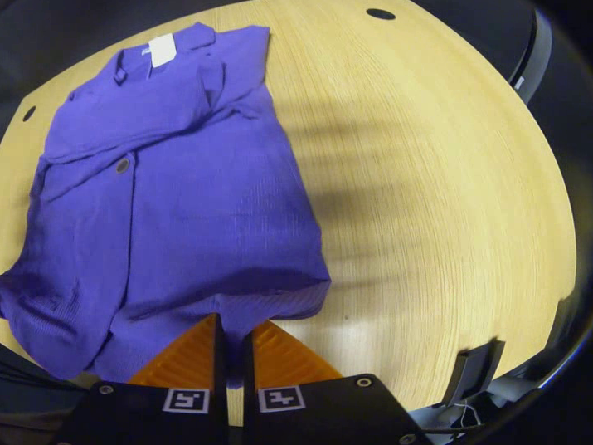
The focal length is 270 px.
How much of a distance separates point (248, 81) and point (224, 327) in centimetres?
28.4

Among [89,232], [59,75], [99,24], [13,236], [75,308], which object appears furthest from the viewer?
[59,75]

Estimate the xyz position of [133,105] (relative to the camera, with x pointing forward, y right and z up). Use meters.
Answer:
(0.267, -0.200, 0.173)

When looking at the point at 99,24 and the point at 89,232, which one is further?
the point at 99,24

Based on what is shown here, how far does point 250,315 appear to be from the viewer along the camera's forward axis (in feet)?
0.44

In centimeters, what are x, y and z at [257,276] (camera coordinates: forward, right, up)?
(20.7, -2.9, -4.9)

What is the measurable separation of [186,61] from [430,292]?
1.428ft

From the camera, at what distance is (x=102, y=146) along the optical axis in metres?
0.24

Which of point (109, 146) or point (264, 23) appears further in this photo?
point (264, 23)

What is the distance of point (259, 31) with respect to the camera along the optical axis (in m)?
0.31

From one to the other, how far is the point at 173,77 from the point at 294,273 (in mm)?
316

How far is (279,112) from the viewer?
0.877 feet

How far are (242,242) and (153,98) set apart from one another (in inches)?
9.40

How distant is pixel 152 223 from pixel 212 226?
0.06 metres

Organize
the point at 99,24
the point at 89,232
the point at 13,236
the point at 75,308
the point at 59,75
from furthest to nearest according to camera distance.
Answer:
the point at 59,75 → the point at 99,24 → the point at 13,236 → the point at 89,232 → the point at 75,308

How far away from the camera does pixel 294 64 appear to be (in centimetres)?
29.3

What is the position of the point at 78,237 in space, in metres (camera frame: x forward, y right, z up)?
(0.216, -0.229, -0.022)

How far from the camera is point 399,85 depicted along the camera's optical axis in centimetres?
27.2

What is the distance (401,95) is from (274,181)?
0.20 m

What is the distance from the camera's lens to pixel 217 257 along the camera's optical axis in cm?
21.2

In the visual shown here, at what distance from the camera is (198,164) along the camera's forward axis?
9.39 inches

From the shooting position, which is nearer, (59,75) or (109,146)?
(109,146)

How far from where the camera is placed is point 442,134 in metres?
0.25
